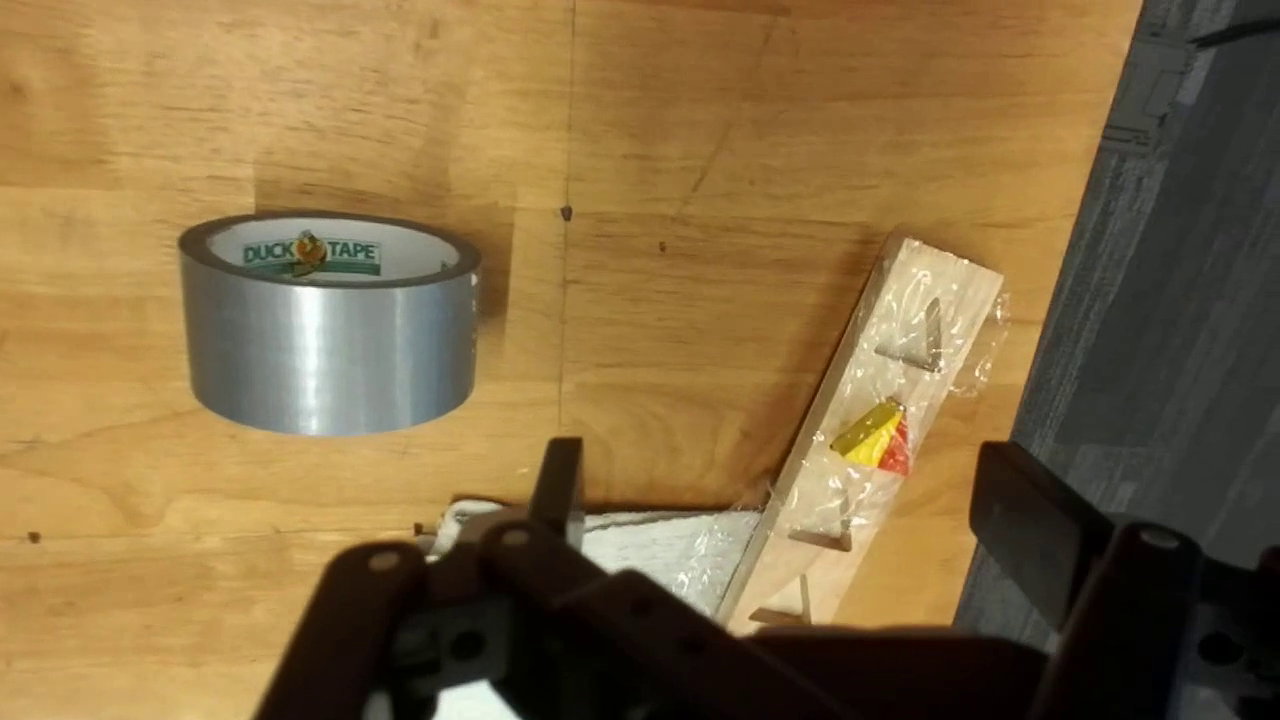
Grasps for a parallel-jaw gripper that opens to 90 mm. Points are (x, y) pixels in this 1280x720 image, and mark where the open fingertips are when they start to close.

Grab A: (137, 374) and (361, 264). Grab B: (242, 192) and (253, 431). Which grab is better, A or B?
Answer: B

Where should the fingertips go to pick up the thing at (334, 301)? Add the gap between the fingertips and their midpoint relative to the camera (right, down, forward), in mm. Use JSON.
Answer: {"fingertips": [[301, 196], [372, 444]], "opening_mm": 89, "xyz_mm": [-102, -12, 245]}

